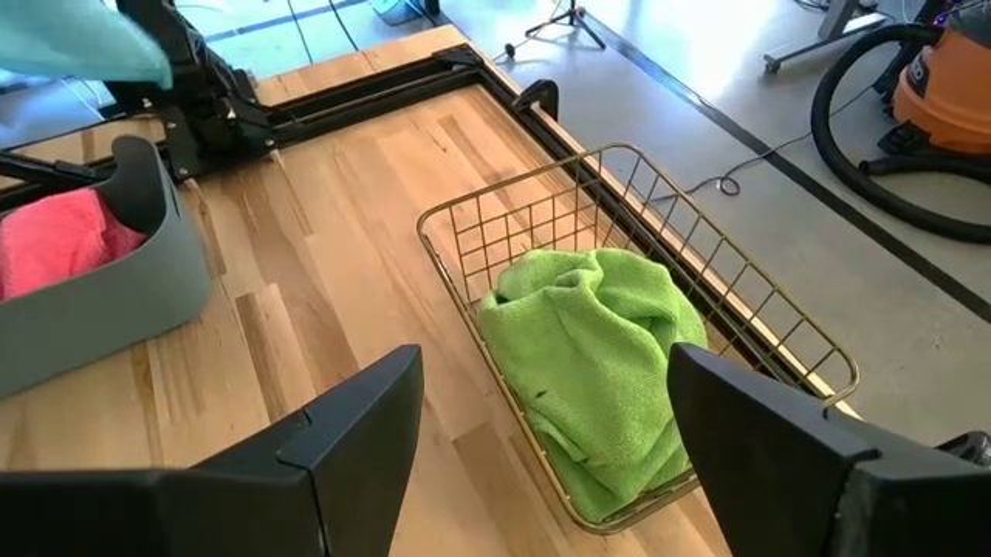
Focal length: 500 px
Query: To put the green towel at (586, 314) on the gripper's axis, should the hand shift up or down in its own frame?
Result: down
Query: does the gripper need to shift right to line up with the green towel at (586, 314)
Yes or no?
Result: yes
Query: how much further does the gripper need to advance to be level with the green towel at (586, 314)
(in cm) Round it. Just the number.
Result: 24
